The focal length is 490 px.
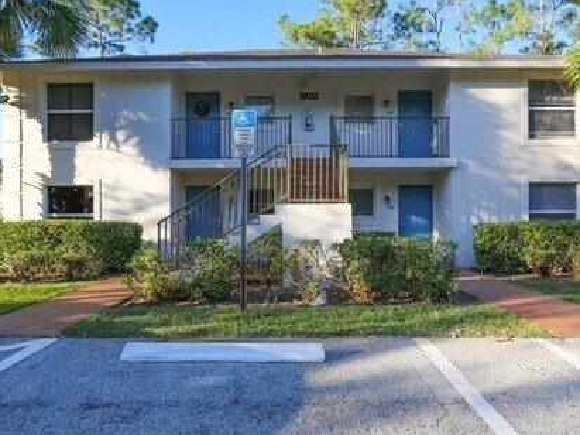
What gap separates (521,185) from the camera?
41.2 feet

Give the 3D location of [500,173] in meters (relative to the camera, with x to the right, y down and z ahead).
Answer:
(5.40, -1.14, 12.58)

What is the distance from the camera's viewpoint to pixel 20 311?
7.24 m

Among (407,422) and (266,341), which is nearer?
(407,422)

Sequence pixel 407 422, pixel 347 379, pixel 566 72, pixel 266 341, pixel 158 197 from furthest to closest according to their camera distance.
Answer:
pixel 158 197
pixel 566 72
pixel 266 341
pixel 347 379
pixel 407 422

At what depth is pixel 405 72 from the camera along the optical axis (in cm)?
1315

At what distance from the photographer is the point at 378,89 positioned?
13.8 metres

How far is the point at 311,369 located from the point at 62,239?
8.50 metres

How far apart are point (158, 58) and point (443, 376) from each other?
11.2 metres

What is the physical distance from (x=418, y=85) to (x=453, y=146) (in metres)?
2.37

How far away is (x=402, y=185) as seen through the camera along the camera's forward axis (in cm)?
1382

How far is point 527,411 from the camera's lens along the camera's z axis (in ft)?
11.6

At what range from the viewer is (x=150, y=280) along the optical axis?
757cm

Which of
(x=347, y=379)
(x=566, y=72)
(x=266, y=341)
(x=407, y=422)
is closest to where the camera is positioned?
(x=407, y=422)

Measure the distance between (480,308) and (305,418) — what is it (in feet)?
14.9

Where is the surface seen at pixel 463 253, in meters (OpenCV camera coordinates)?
(4.48, 0.93, 12.57)

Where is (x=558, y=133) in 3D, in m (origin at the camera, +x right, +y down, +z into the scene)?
(6.98, -2.18, 12.76)

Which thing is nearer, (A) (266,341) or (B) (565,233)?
(A) (266,341)

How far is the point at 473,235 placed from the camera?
12.2 metres

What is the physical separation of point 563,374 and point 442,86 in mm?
10474

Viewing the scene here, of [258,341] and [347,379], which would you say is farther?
[258,341]

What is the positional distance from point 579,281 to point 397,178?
545 cm

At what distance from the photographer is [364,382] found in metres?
4.17
